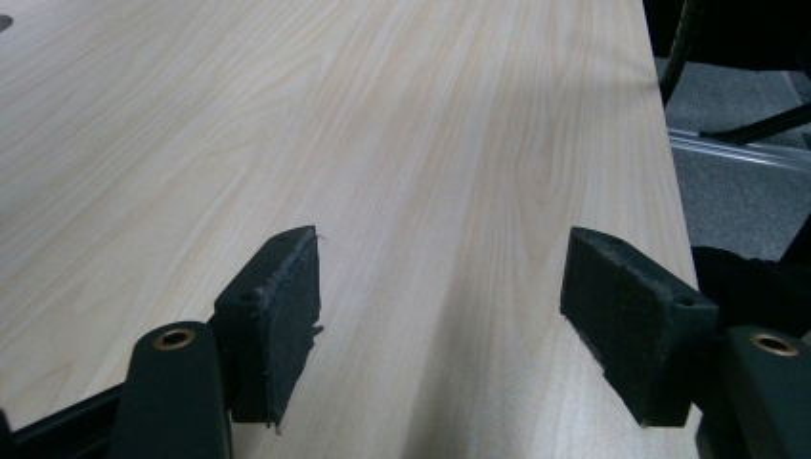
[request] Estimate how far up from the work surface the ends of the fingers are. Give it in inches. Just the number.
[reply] 2.5
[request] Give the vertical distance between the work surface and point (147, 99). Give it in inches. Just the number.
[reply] 0.0
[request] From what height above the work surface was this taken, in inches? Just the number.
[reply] 6.2
